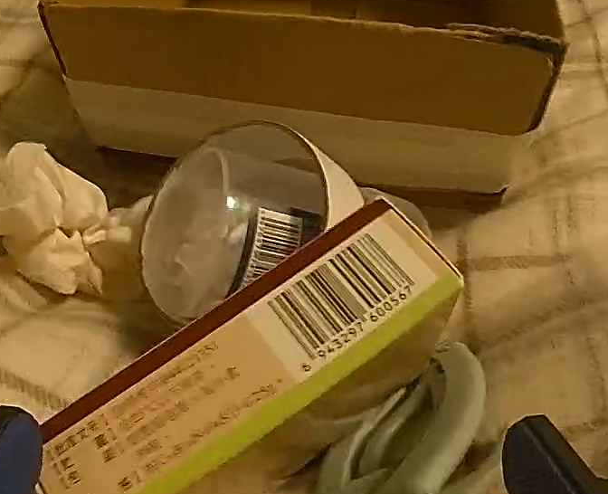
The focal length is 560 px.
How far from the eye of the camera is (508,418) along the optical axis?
157mm

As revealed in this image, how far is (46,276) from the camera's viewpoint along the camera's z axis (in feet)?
0.70

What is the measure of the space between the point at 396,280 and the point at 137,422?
0.238ft

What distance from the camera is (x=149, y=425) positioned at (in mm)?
123

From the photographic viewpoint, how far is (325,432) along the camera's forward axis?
0.15 meters

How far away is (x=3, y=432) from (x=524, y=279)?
0.19 metres

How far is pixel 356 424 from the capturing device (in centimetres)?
16.4

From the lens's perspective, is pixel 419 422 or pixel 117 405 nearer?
pixel 117 405

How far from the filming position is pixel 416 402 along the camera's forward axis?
0.17m

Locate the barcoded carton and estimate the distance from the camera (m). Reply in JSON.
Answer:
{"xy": [249, 369], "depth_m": 0.130}

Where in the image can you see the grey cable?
[385,478]

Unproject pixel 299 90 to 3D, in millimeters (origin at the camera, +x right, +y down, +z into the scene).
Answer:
(-2, -62, 215)

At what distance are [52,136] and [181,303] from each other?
14.4 cm

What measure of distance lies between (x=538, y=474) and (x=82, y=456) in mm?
100

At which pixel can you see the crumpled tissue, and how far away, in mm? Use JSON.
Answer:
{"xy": [42, 226], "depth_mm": 211}

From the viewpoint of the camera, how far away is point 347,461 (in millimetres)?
160

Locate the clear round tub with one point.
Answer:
(239,226)

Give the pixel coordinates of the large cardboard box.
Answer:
(302, 7)

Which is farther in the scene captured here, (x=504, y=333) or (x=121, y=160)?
(x=121, y=160)

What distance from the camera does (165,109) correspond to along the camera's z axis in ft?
0.77

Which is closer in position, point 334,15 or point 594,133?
point 594,133

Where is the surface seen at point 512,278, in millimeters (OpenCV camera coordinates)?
(83, 12, 211)
